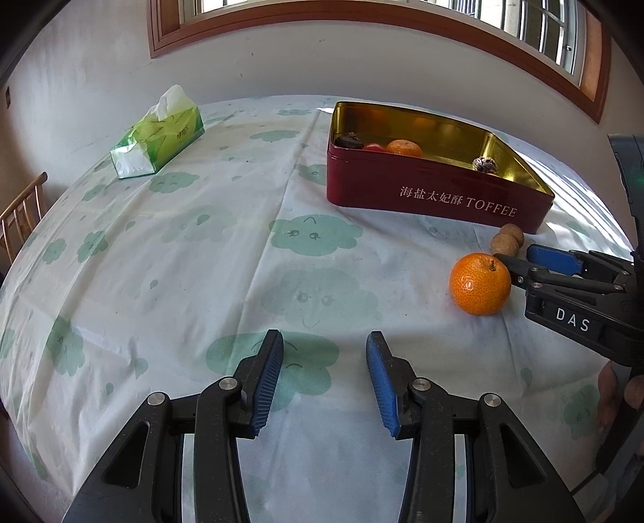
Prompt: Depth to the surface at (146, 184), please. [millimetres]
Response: 237

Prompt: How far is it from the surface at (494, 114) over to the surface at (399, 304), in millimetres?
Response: 748

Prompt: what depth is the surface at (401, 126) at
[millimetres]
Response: 291

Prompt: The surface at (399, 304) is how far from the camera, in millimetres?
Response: 144

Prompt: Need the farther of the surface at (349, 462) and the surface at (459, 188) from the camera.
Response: surface at (459, 188)

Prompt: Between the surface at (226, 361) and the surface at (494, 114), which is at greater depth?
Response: surface at (494, 114)

